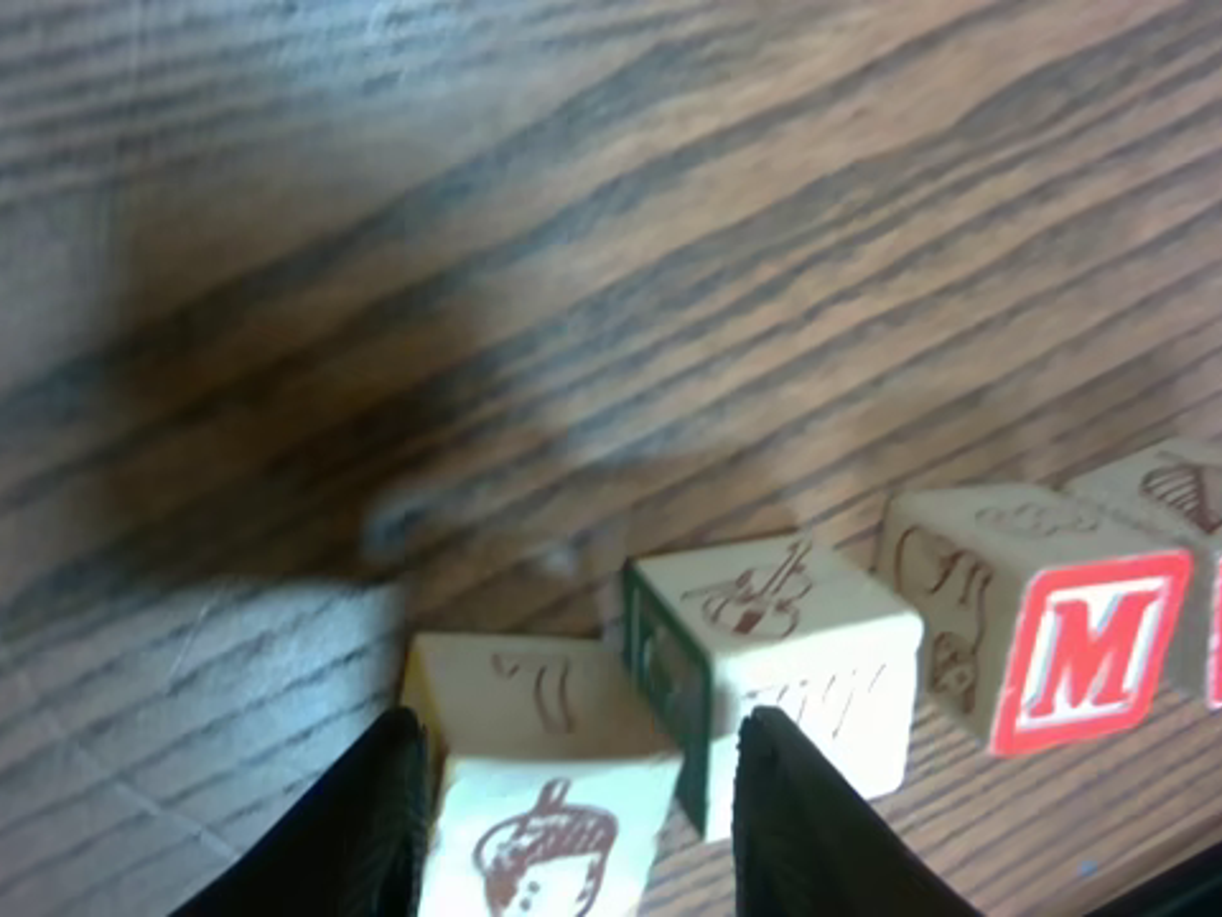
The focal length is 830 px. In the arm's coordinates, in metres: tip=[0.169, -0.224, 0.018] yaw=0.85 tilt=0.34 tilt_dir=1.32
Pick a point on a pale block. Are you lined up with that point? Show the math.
Pale block: at (1045, 587)
Going straight down, the gripper lands at: (560, 749)
Gap right in the image ≈ 0.068 m
Gap up in the image ≈ 0.012 m
Image right, in the arm's axes = (cos(yaw), sin(yaw)) = (cos(0.85), sin(0.85)) = (0.660, 0.751)
Image up, in the arm's axes = (-sin(yaw), cos(yaw)) = (-0.751, 0.660)
Move = gap right * image right + gap up * image up = 0.068 * (0.660, 0.751) + 0.012 * (-0.751, 0.660) = (0.036, 0.059) m
Goal = tip + move = (0.169, -0.224) + (0.036, 0.059) = (0.205, -0.165) m
Length of the move = sqrt(0.036^2 + 0.059^2) = 0.069 m
Lined up (within 0.02 m)? 0.069 >= 0.02, so no
